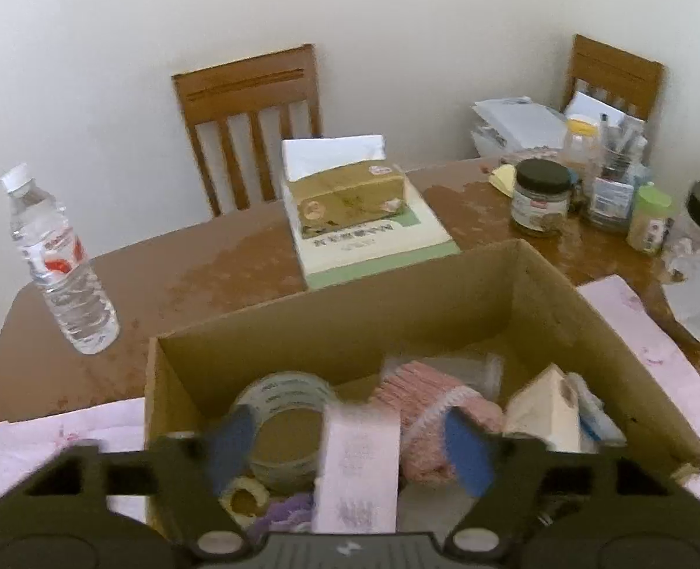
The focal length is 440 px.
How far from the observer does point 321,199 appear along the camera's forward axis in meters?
0.478

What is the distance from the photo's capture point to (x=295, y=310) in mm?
300

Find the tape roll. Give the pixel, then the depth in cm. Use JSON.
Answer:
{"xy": [286, 415], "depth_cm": 34.1}

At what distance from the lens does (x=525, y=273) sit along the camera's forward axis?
1.058 ft

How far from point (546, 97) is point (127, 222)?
1463 millimetres

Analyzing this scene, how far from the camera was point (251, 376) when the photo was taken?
325mm

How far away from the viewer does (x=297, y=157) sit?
520 millimetres

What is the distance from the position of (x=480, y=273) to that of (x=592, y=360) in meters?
0.110

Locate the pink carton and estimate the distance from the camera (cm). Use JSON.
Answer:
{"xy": [360, 467], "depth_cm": 21.8}

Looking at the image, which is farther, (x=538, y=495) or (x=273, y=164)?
(x=273, y=164)

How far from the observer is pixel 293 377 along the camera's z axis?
1.042ft

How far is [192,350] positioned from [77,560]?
0.841 feet

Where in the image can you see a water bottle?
(60, 268)

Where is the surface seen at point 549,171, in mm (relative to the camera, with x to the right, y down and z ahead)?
(239, -138, 471)

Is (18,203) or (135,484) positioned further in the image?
(18,203)

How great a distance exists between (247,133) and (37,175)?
66.0 cm

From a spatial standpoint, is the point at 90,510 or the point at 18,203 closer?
the point at 90,510

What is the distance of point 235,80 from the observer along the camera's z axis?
1044 millimetres

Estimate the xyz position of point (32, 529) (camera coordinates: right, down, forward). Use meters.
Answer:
(-0.054, 0.041, 0.050)

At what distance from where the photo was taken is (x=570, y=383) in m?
0.244
